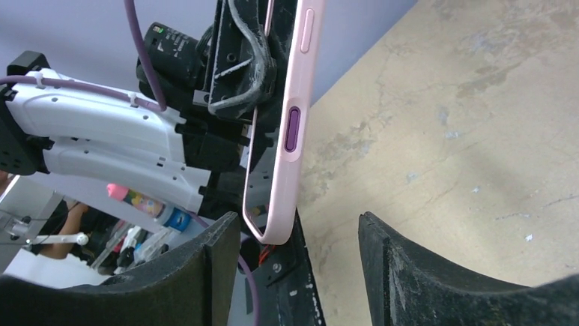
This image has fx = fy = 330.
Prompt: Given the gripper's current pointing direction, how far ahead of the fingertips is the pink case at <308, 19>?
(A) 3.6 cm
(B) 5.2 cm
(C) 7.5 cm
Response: (B)

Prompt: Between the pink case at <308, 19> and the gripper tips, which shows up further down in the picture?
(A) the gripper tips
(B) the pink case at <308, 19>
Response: (A)

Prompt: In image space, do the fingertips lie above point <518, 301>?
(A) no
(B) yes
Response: (B)

